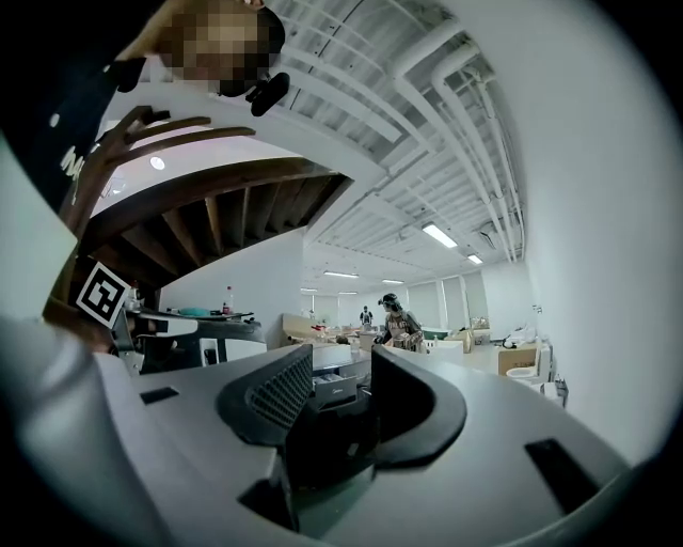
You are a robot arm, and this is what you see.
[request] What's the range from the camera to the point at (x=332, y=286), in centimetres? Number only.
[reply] 586.5
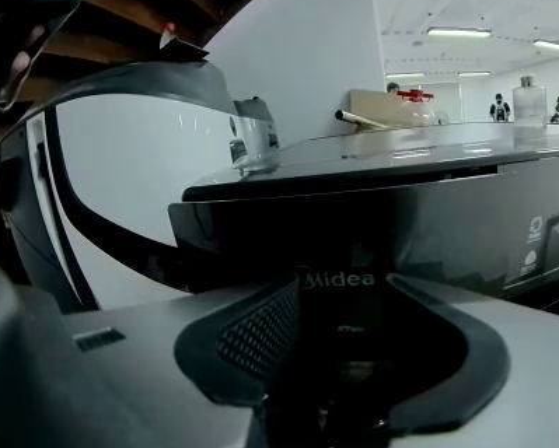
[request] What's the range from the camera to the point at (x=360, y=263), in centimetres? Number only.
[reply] 9.5
